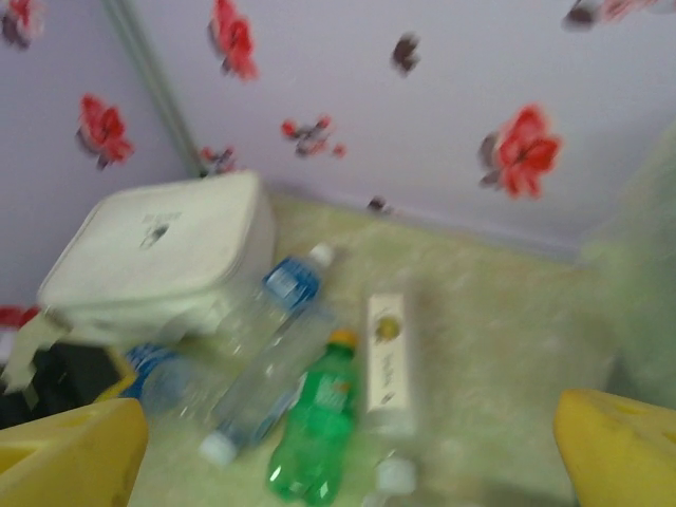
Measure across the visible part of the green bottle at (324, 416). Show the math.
Actual size ≈ 5.5 cm
Opposite edges: (292, 409), (354, 424)
Apparent size = √((354 − 292)² + (424 − 409)²) = 64 px
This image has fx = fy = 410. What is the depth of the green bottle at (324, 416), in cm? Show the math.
Distance = focal length × actual size ÷ apparent size = 410 × 5.5 ÷ 64 = 35.2 cm
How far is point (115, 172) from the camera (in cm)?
70.7
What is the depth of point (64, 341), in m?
0.311
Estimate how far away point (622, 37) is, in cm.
35.2
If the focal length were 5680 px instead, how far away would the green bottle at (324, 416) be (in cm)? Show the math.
Distance = focal length × actual size ÷ apparent size = 5680 × 5.5 ÷ 64 = 488.1 cm
